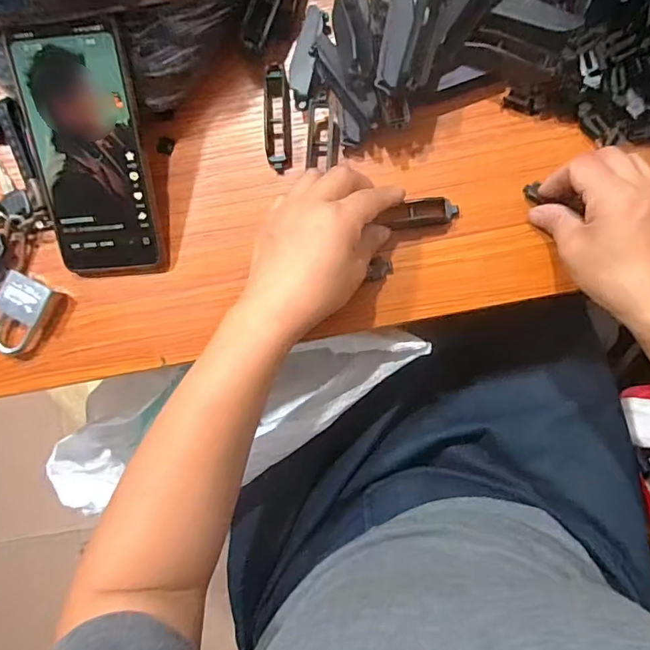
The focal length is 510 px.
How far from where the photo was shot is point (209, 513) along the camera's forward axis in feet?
1.033

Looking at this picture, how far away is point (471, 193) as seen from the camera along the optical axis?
380 millimetres

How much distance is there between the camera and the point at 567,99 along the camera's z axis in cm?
36.4

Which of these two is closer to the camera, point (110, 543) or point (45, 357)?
point (110, 543)

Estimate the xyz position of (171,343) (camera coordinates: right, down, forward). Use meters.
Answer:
(-0.118, 0.014, 0.398)

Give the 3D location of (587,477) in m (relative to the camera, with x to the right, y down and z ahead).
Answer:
(0.220, 0.128, 0.425)

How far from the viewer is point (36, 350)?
1.328 ft

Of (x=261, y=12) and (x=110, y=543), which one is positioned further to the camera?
(x=261, y=12)

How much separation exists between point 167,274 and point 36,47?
0.170 metres

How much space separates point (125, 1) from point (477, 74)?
240 mm

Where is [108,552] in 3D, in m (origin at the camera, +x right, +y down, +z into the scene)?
(-0.126, 0.132, 0.301)

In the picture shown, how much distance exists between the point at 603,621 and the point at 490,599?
0.154ft

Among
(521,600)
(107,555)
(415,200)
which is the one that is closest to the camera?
(521,600)

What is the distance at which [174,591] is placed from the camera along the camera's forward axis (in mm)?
295

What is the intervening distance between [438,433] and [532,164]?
0.227 m

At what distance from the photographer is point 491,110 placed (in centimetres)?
38.3

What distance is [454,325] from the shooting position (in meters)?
0.523

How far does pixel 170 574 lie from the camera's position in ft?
0.964

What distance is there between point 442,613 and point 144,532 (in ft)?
0.563

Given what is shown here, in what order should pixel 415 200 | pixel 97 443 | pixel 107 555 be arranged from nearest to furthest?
1. pixel 107 555
2. pixel 415 200
3. pixel 97 443

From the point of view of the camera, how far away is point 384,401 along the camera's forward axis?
0.453 m

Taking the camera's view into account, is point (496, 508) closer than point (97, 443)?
Yes

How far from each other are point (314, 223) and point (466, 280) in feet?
0.433
